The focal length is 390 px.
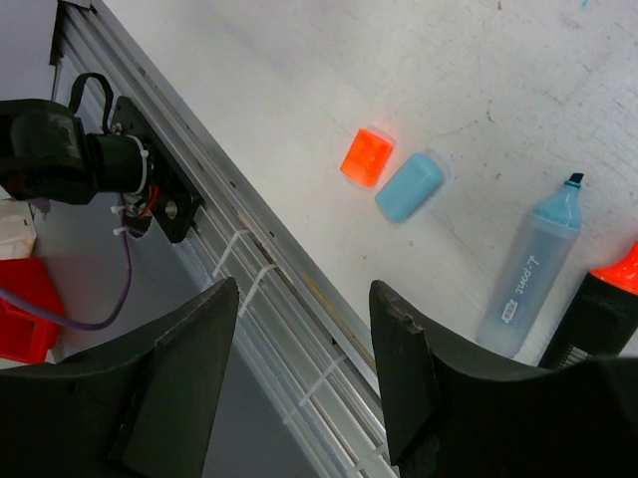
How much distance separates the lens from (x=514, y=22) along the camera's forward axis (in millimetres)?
203

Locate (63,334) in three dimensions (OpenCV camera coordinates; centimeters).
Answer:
(-46.6, 16.3, 70.4)

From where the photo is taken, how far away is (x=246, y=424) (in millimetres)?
384

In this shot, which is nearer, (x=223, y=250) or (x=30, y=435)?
(x=30, y=435)

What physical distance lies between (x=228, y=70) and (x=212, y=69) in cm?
2.4

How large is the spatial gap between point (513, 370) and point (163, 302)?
1.500 ft

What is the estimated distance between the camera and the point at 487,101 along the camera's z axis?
8.46 inches

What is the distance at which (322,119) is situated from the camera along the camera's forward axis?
11.37 inches

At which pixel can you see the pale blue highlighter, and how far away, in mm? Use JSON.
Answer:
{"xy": [527, 279], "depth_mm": 197}

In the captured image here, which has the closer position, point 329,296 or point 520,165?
point 520,165

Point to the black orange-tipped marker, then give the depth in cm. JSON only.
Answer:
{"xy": [599, 309], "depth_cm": 17.9}

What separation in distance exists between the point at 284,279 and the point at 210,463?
24.9cm

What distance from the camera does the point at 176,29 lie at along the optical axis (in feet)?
1.298

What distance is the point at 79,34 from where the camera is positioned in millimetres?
553

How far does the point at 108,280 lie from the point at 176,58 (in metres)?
0.332

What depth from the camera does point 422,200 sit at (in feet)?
0.772

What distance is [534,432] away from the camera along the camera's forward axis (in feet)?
0.145

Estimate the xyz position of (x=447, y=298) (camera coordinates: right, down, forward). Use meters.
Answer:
(0.079, 0.033, 0.241)

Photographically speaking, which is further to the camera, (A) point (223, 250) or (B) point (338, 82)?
(A) point (223, 250)
